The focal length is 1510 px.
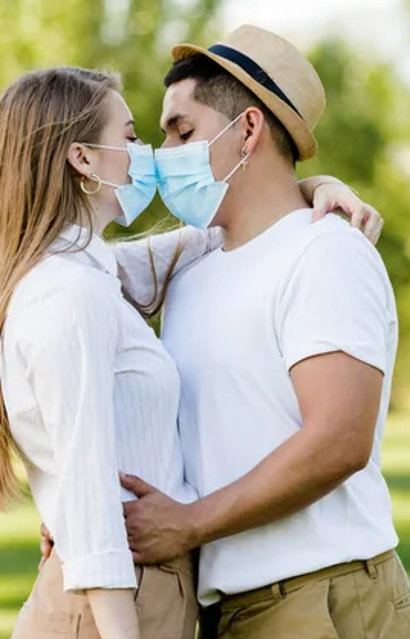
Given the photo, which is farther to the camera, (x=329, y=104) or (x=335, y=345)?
(x=329, y=104)

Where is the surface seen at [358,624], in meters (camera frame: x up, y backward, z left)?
(-0.70, -3.45, -0.35)

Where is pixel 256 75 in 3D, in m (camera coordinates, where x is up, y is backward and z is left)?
(0.60, -3.72, -0.13)

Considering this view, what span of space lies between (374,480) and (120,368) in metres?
0.72

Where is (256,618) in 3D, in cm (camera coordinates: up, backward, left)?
(-70, -350, -12)

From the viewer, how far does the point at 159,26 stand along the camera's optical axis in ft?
52.3

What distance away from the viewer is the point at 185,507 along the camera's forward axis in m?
3.38

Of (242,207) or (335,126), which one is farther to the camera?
(335,126)

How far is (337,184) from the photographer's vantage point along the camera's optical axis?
154 inches

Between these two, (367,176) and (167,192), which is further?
(367,176)

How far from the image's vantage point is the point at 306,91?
376 centimetres

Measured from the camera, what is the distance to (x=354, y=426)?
3.32m

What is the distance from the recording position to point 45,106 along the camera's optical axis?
11.2ft

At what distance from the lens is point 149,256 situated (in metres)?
4.07

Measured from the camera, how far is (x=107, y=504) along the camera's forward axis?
10.2ft

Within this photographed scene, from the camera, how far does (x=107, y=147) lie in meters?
3.48

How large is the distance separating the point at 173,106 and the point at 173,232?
467mm

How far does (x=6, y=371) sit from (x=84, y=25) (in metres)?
12.5

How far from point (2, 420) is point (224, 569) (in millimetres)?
628

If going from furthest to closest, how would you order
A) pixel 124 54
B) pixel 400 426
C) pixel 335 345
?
pixel 400 426
pixel 124 54
pixel 335 345

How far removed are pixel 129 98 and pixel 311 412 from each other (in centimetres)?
1167

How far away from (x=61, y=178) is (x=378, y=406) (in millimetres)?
877

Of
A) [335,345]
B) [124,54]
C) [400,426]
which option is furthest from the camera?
[400,426]
